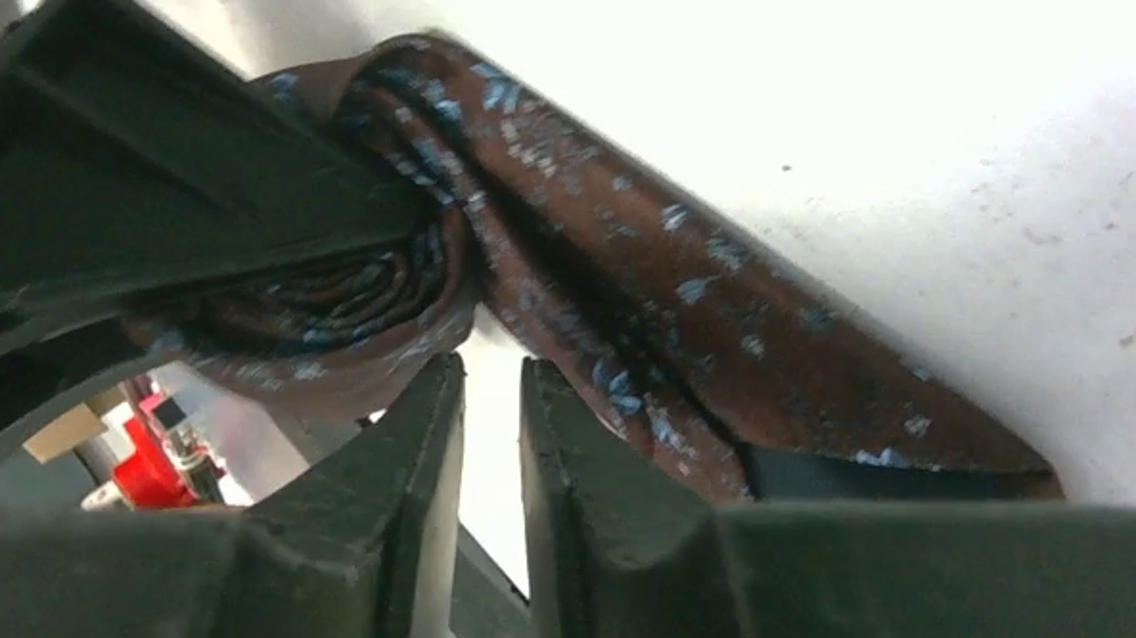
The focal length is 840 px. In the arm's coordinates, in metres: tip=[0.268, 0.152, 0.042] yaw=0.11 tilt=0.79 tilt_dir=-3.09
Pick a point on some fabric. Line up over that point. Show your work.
Fabric: at (694, 340)
Going straight down, the gripper lands at: (563, 314)
Error right in the picture ≈ 0.026 m
Error up in the picture ≈ 0.014 m, after correcting for the viewing angle (in raw pixels, the point is below the landing spot)
Picture right, in the arm's axes = (cos(yaw), sin(yaw)) = (cos(0.11), sin(0.11)) = (0.994, 0.110)
Picture up, in the arm's axes = (-sin(yaw), cos(yaw)) = (-0.110, 0.994)
Move = error right × picture right + error up × picture up = 0.026 × (0.994, 0.110) + 0.014 × (-0.110, 0.994) = (0.024, 0.017) m
Goal = tip + move = (0.268, 0.152) + (0.024, 0.017) = (0.292, 0.169) m
Distance to move = √(0.024² + 0.017²) = 0.029 m
Lined up to begin with (within 0.02 m)? 0.029 ≥ 0.02, so no
